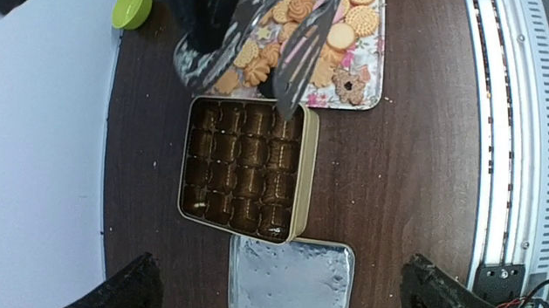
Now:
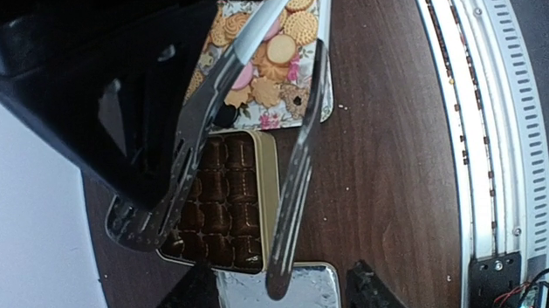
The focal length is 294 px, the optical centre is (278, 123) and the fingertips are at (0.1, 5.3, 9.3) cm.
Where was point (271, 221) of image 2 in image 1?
[305, 193]
